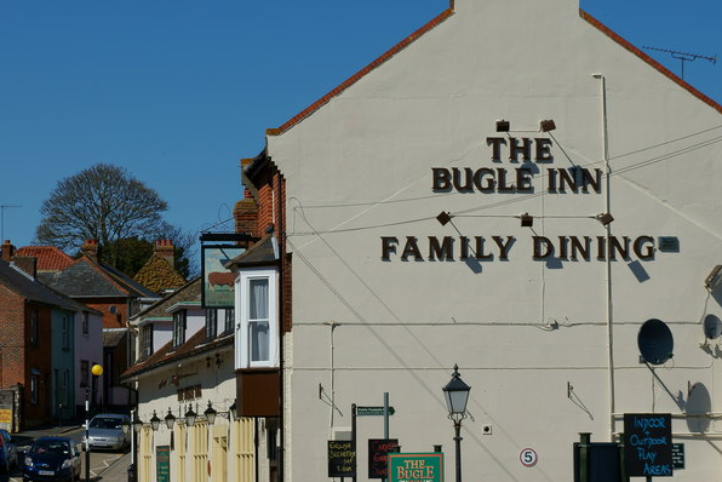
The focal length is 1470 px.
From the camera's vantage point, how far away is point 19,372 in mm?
75580

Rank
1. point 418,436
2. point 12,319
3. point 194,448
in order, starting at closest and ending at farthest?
point 418,436 → point 194,448 → point 12,319

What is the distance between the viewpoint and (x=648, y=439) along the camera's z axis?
18.4m

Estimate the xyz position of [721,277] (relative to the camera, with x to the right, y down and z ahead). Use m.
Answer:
(7.44, 0.77, 30.79)

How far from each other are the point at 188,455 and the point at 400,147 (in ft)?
46.3

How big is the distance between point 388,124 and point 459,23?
8.24 ft

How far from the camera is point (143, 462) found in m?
46.7

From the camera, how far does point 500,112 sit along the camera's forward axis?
30.1m

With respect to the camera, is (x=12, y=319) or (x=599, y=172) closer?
(x=599, y=172)

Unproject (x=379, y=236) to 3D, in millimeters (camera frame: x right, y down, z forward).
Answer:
(376, -84, 29715)

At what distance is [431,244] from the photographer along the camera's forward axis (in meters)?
29.9

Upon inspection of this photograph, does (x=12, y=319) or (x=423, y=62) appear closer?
(x=423, y=62)

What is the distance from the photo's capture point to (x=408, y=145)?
97.9ft

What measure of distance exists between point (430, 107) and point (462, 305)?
4066 millimetres

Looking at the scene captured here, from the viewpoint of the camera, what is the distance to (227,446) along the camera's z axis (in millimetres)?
35905

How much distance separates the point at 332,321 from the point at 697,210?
7925 mm

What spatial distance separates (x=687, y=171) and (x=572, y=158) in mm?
2466

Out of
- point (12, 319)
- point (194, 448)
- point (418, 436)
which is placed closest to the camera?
point (418, 436)

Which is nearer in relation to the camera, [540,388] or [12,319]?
[540,388]

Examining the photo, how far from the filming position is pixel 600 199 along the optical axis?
30.3 meters

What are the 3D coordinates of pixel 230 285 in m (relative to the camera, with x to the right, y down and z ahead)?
(-3.07, 1.04, 34.59)

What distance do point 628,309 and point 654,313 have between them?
57 centimetres

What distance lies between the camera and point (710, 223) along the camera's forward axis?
30829mm
